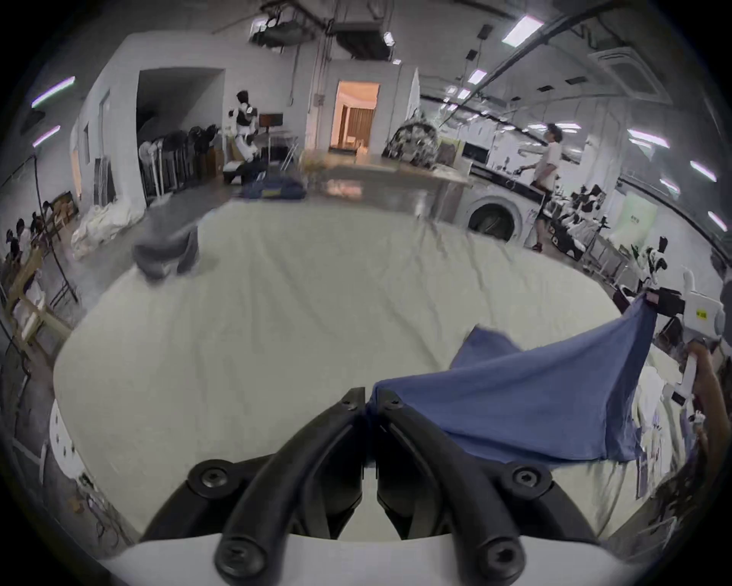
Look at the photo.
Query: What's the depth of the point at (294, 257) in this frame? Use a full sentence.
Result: Looking through the camera, the point at (294, 257) is about 47.6 cm away.
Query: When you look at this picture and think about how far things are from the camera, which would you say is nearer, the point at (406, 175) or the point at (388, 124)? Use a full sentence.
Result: Between the point at (388, 124) and the point at (406, 175), the nearer to the camera turns out to be the point at (406, 175).
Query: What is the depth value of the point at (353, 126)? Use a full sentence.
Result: The estimated depth of the point at (353, 126) from the camera is 499.6 cm.
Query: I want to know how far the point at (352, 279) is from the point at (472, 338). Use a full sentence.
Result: The 3D distance between the point at (352, 279) and the point at (472, 338) comes to 27.3 cm.
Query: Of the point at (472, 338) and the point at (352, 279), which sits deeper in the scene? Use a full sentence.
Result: Comparing the point at (472, 338) with the point at (352, 279), the object at greater depth is the point at (352, 279).
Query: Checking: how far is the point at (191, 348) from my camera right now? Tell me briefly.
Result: The scene depth at the point at (191, 348) is 26.4 cm.
